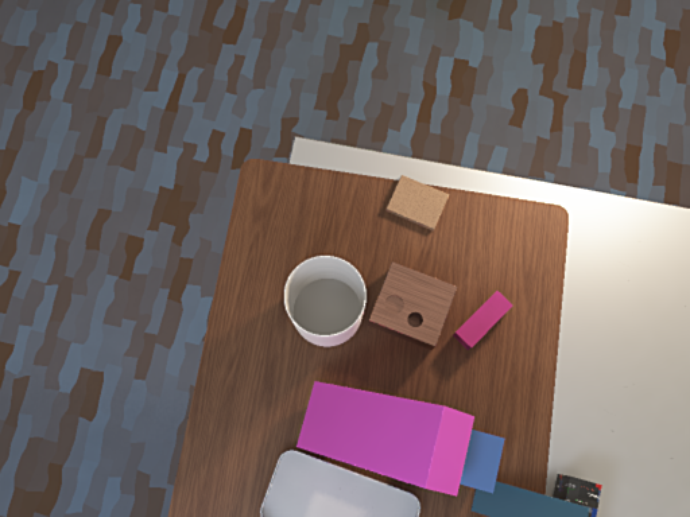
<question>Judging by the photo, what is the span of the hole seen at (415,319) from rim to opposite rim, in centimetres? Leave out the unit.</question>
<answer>1.9</answer>
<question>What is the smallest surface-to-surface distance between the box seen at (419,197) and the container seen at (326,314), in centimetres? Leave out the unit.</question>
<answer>10.8</answer>
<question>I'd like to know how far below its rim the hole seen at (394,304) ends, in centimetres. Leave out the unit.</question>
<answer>0.5</answer>
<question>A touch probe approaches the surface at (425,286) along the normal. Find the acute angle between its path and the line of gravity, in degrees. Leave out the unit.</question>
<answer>0</answer>
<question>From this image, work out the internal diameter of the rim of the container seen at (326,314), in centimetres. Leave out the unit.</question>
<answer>8.9</answer>
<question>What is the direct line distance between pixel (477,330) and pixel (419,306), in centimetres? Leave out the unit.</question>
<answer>7.7</answer>
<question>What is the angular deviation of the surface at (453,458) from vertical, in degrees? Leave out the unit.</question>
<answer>49</answer>
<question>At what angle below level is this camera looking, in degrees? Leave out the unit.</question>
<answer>76</answer>
